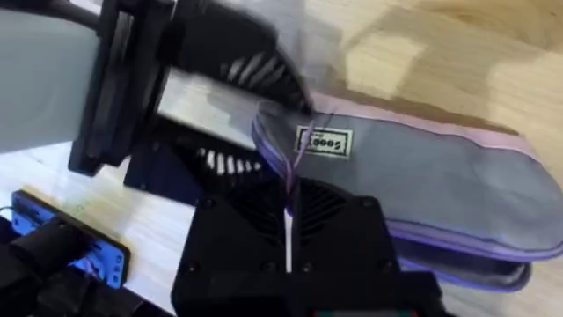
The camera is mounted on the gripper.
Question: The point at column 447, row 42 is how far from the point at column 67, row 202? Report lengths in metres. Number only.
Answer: 0.496

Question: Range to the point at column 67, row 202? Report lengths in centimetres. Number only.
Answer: 44.6

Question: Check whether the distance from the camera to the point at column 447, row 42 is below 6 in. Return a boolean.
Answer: false

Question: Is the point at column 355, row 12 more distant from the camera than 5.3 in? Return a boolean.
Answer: true

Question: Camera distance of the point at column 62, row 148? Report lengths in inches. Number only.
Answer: 16.4

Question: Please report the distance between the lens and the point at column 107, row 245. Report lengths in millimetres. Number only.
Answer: 432

